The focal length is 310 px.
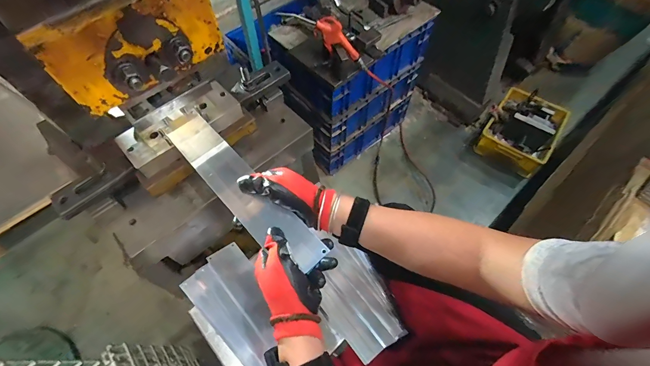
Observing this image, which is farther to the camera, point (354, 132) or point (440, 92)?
point (440, 92)

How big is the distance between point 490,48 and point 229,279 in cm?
136.1

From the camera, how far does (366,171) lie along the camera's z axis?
1.317m

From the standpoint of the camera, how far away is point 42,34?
0.260 metres

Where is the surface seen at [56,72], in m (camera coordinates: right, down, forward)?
(-0.243, -0.100, 0.279)

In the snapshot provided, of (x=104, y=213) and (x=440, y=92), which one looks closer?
(x=104, y=213)

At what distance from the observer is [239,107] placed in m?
0.531

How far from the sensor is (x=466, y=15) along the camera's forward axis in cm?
124.9

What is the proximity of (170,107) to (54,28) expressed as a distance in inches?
6.63

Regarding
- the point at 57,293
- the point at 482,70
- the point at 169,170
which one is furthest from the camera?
the point at 482,70

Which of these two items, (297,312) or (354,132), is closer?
(297,312)

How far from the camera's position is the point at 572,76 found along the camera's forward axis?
141.2cm

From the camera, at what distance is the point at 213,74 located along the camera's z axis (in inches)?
22.77

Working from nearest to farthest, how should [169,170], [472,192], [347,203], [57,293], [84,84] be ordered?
[84,84] → [347,203] → [169,170] → [57,293] → [472,192]

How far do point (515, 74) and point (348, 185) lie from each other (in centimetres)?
90.8

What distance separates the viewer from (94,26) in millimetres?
279

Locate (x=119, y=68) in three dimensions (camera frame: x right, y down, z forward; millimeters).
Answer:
(-207, -115, 311)

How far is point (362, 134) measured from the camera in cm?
124.5

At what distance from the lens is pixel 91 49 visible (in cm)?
28.8

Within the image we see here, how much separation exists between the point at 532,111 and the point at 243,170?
116.4cm

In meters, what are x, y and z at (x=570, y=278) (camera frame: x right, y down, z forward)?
(0.205, 0.080, 0.260)

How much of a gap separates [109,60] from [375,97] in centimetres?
91.5

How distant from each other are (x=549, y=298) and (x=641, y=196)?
44.7 centimetres
